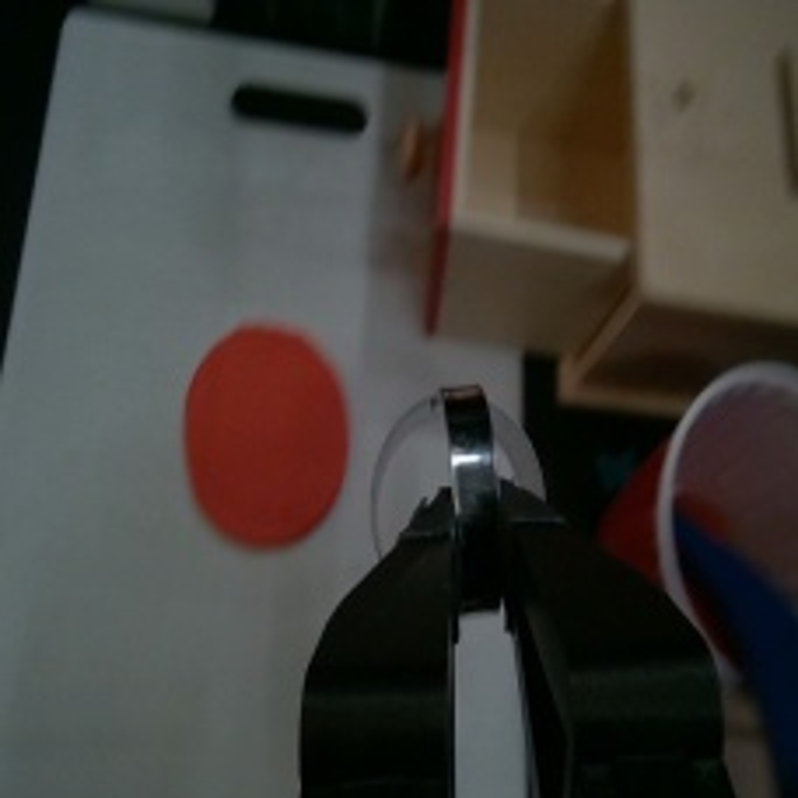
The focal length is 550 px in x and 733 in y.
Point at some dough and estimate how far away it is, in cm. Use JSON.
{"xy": [271, 432], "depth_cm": 30.7}
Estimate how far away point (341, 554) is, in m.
0.31
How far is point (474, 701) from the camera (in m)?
0.30
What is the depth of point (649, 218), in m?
0.24
